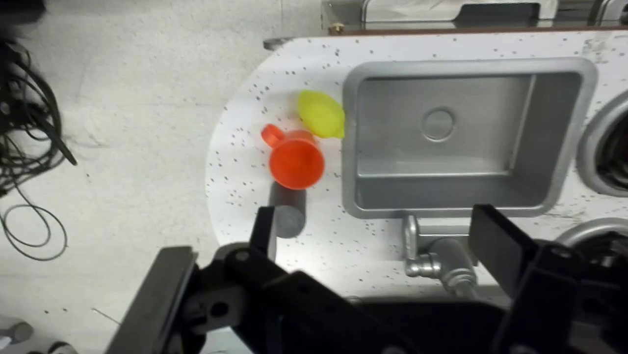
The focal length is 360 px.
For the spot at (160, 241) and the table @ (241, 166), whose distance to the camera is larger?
The spot at (160, 241)
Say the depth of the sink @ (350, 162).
About 0.403 m
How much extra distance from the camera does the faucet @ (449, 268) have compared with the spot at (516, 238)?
About 0.268 m
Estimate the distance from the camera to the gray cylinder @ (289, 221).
About 0.371 m
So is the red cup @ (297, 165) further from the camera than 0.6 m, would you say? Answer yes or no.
No
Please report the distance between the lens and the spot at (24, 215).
About 1.114 m
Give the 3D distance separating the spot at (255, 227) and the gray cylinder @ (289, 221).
About 0.238 m
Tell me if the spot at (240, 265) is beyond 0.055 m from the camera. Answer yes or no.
Yes
